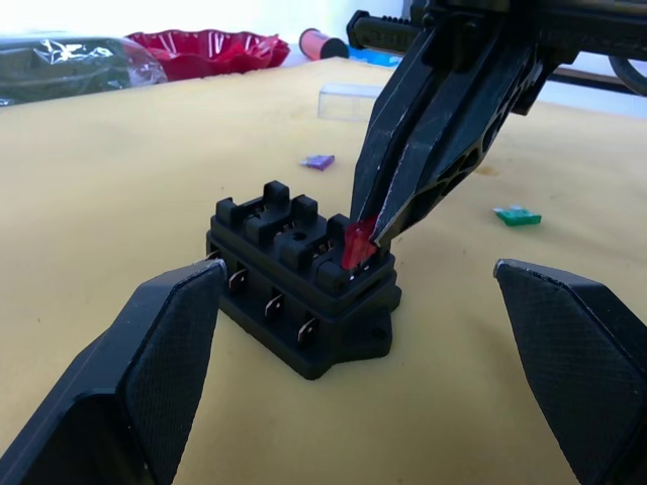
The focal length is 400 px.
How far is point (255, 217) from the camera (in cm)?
14.5
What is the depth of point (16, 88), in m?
0.38
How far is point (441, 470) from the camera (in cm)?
9.7
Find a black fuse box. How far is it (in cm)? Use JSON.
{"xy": [319, 313], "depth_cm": 12.3}
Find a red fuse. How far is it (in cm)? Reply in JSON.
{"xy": [360, 248], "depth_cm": 12.4}
